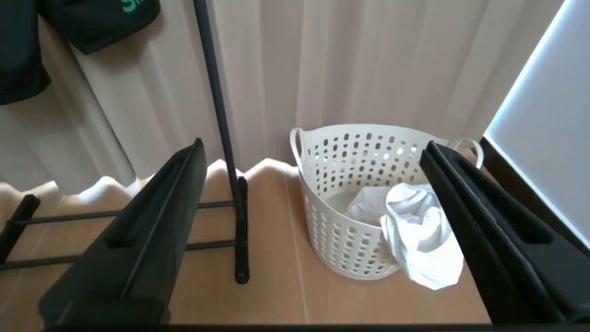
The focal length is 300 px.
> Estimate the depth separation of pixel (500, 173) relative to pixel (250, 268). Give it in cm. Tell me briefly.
27.1 cm more distance.
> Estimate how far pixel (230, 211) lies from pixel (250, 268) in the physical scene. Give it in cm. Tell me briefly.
Looks like 23.6 cm.
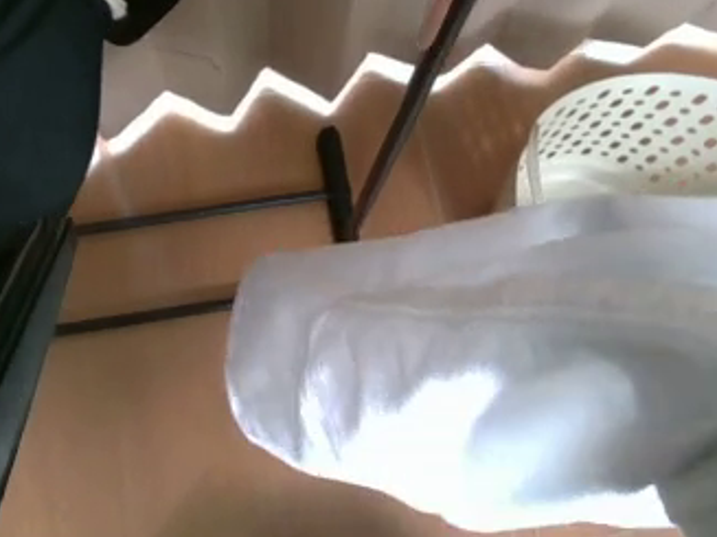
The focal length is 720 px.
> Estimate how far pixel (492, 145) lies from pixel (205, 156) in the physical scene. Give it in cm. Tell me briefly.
Looks like 52.4 cm.
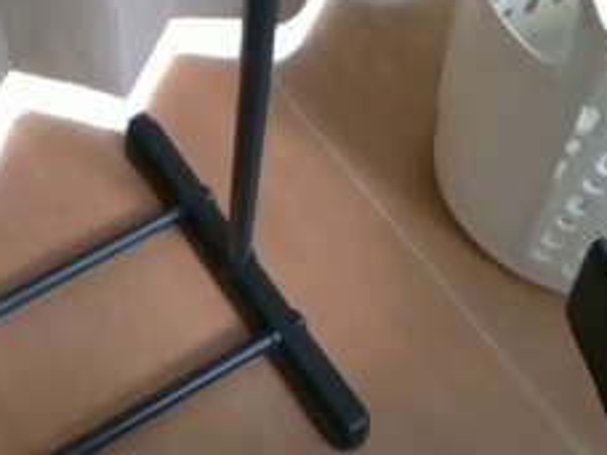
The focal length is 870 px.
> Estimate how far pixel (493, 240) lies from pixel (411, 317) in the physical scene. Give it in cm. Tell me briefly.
Looks like 10.8 cm.
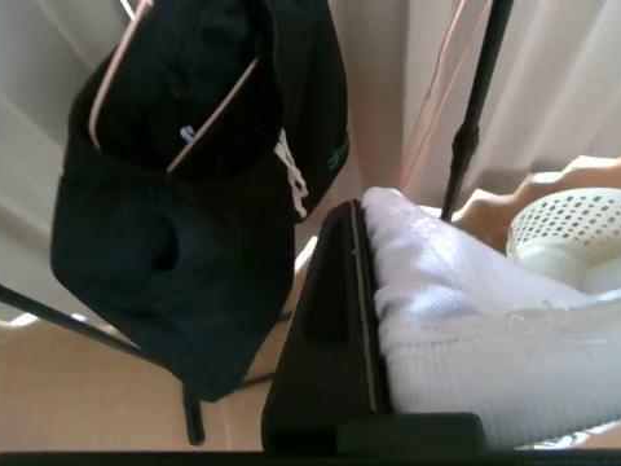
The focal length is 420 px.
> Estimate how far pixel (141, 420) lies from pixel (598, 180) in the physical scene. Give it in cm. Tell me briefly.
Looks like 169.8 cm.
